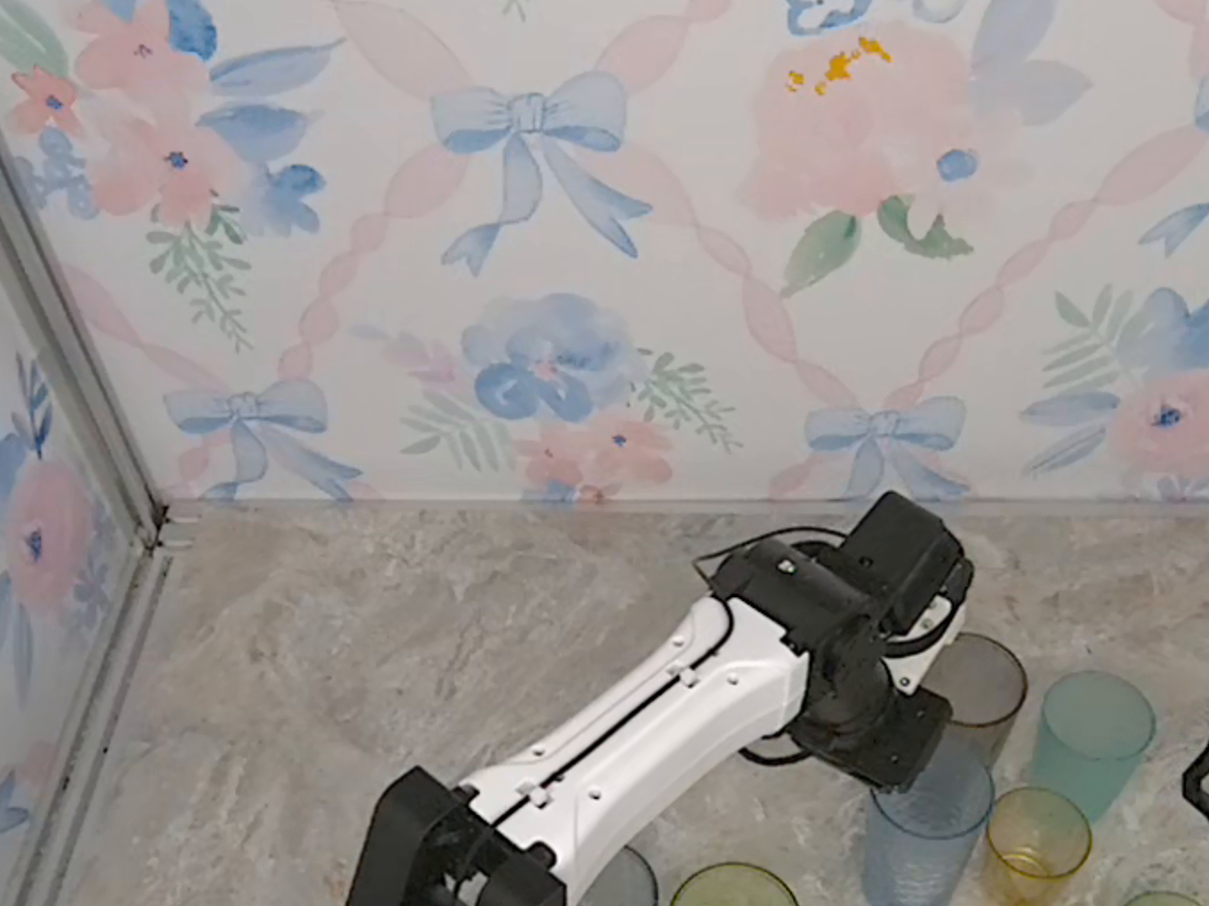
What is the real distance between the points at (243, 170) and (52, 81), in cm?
13.8
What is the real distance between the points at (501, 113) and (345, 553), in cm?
42.2
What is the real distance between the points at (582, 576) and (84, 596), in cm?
44.5
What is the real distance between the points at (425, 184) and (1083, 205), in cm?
51.7
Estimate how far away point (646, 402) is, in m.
1.196
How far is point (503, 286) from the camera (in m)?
1.100
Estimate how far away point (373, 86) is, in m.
0.977
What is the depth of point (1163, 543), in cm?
123.8
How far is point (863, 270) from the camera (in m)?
1.100
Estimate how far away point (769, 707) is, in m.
0.648
